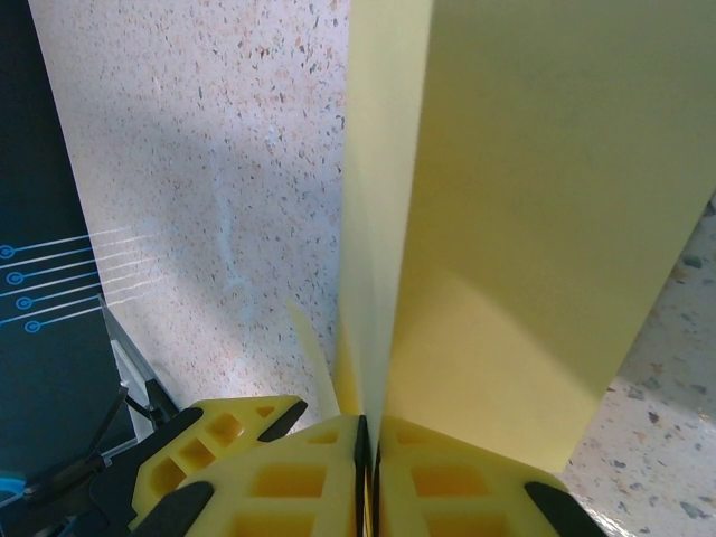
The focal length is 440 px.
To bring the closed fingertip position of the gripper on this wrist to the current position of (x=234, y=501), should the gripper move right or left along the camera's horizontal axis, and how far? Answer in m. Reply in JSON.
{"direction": "left", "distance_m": 0.018}

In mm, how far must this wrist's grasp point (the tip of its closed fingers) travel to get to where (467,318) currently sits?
38

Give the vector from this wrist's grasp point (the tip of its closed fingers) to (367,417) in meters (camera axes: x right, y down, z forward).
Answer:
(0.000, -0.005, -0.003)

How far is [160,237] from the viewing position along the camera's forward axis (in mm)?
326

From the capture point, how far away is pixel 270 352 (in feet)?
0.762

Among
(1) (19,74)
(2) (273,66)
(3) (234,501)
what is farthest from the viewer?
(1) (19,74)

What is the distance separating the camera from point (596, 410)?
102mm

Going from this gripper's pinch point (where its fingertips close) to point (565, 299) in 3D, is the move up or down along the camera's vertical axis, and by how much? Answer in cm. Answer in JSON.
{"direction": "up", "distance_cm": 2.9}

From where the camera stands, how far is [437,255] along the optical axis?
108 millimetres

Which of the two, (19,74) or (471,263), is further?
(19,74)

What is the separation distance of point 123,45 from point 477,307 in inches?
11.26

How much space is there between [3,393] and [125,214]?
41.2 cm

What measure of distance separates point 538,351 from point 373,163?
6.6 centimetres

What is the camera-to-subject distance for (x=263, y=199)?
0.193 metres

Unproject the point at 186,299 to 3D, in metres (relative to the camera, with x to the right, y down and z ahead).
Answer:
(-0.127, 0.019, 0.320)

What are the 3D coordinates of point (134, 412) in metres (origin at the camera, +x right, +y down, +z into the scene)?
(-0.288, 0.179, 0.557)

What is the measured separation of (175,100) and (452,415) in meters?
0.216

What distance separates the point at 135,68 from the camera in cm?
26.8

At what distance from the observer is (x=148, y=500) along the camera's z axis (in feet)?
0.435

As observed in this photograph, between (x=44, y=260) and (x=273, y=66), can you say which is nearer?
(x=273, y=66)

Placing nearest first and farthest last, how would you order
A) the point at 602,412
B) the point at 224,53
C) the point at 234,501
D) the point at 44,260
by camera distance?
the point at 234,501
the point at 602,412
the point at 224,53
the point at 44,260

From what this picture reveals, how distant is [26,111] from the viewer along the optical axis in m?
0.501

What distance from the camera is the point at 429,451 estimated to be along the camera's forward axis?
0.071 meters

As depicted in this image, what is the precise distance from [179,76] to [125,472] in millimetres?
187

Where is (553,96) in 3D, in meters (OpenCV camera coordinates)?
(0.037, -0.034, 0.083)

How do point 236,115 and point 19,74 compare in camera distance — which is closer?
point 236,115

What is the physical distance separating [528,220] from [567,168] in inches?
0.52
